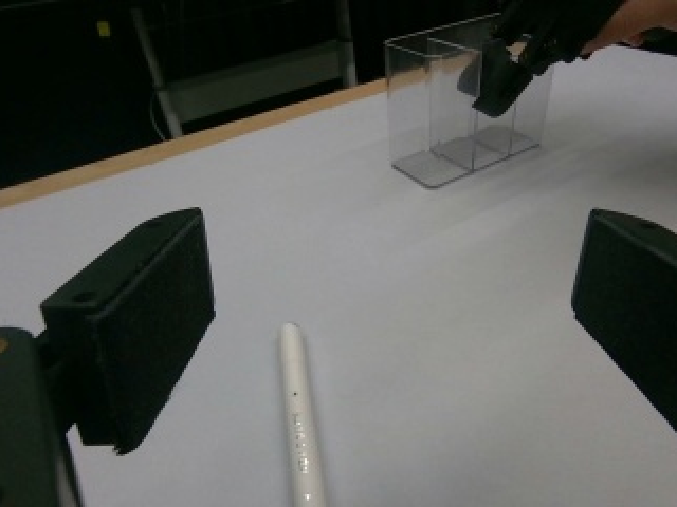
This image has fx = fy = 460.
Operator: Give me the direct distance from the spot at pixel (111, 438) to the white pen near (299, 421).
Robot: 5.4 inches
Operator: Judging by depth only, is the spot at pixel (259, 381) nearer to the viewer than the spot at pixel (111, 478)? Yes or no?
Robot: no
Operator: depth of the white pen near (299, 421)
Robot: 8.0 inches
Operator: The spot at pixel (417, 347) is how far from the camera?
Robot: 9.4 inches
